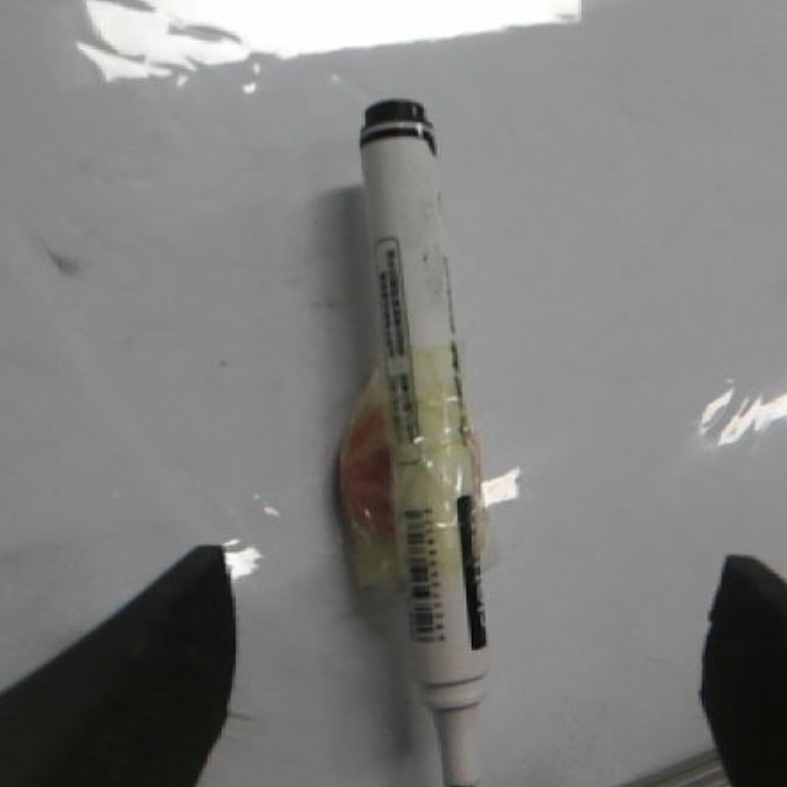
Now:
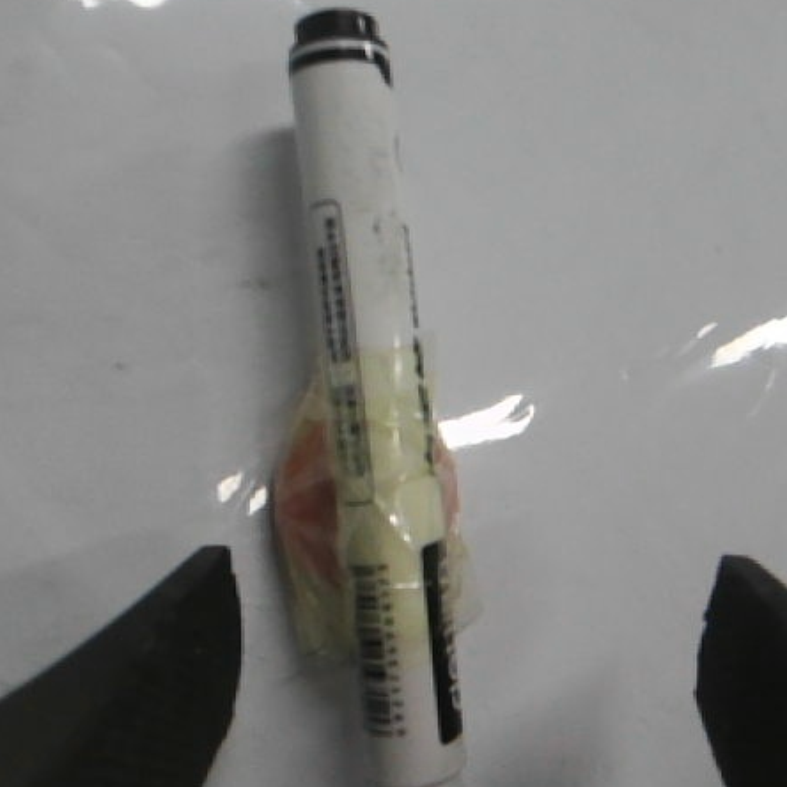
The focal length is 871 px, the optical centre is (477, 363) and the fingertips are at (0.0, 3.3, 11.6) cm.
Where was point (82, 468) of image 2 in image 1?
[193, 440]
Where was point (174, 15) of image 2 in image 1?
[268, 100]
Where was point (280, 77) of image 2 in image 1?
[353, 148]
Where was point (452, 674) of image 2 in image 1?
[480, 598]
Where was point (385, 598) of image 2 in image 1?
[429, 534]
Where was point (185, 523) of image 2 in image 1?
[269, 486]
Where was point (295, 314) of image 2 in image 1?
[353, 328]
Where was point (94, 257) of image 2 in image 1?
[206, 281]
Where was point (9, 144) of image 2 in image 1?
[146, 194]
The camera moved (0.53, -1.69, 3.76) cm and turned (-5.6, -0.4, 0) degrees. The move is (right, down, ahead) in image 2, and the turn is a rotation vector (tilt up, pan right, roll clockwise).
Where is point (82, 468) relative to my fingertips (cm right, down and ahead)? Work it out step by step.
Match in image 1: (193, 440)
Lens distortion: small
Corrected for the turn = (193, 440) rotated by (5.6, 0.4, 0) degrees = (201, 355)
Parallax in x = 201 - 82 = 119 px
Pixels from centre = 201 - 477 = -276 px
Depth = (focal length × move right - pixels from centre × move ahead) / parallax = (871 × 0.53 - (-276) × 3.76) / 119 = (461.63 - (-1037.76)) / 119 = 1499.39 / 119 = 12.6 cm
Right of the camera = (x - centre x) × depth / focal length = (82 - 477) × 12.6 / 871 = -5.7 cm
Down from the camera = (y - centre y) × depth / focal length = (468 - 363) × 12.6 / 871 = 1.5 cm
Offset = (right, down, depth) - fingertips = (-5.7, 1.5, 12.6) - (0.0, 3.3, 11.6) = (-5.7, -1.8, 1.0) cm
Between the fingers? no
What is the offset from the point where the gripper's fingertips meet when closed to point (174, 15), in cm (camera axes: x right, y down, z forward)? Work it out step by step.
Match in image 1: (268, 100)
Lens distortion: small
Corrected for the turn = (268, 100) rotated by (5.6, 0.4, 0) degrees = (267, 5)
Parallax in x = 267 - 174 = 93 px
Pixels from centre = 267 - 477 = -210 px
Depth = (focal length × move right - pixels from centre × move ahead) / parallax = (871 × 0.53 - (-210) × 3.76) / 93 = (461.63 - (-789.6)) / 93 = 1251.23 / 93 = 13.5 cm
Right of the camera = (x - centre x) × depth / focal length = (174 - 477) × 13.5 / 871 = -4.7 cm
Down from the camera = (y - centre y) × depth / focal length = (15 - 363) × 13.5 / 871 = -5.4 cm
Offset = (right, down, depth) - fingertips = (-4.7, -5.4, 13.5) - (0.0, 3.3, 11.6) = (-4.7, -8.7, 1.9) cm
Between the fingers? no
